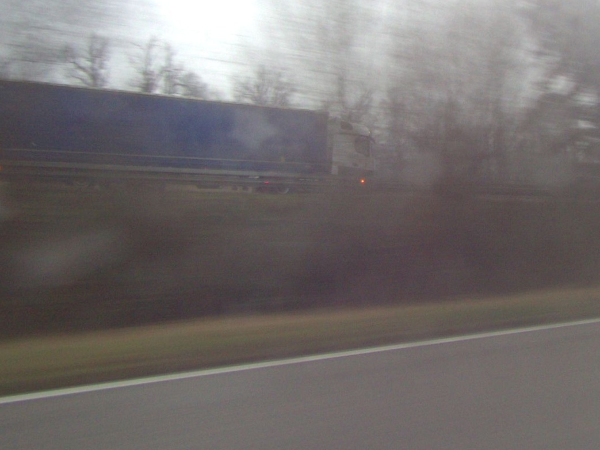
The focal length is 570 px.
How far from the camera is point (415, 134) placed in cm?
1169

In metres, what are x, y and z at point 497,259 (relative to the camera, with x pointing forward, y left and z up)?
(12.09, -4.37, -0.74)

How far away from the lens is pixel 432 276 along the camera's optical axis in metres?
11.4

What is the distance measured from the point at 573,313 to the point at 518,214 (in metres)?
6.75

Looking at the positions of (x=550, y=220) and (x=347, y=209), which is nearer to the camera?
(x=347, y=209)

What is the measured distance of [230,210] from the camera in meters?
10.4

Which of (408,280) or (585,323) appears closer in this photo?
(585,323)

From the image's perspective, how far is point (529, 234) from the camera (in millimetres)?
13232

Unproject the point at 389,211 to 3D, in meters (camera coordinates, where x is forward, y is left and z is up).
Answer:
(11.49, -1.84, 0.27)

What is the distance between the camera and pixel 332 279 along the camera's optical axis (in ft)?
36.7

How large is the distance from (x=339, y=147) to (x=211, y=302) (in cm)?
409

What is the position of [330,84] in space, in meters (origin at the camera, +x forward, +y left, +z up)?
(13.30, -0.73, 3.20)

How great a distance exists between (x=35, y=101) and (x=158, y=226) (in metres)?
2.72

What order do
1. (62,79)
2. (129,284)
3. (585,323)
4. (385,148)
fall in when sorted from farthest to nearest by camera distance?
(385,148)
(62,79)
(129,284)
(585,323)

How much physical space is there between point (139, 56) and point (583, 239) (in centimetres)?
1091

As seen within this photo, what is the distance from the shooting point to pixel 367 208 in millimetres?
11698

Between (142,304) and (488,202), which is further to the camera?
(488,202)

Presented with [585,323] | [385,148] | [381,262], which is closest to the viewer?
[585,323]

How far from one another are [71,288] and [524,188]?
35.5 feet

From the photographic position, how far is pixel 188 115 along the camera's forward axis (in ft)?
81.3

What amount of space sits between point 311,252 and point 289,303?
96 centimetres

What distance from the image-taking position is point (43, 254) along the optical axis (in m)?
9.06

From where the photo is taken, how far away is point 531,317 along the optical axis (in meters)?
6.78
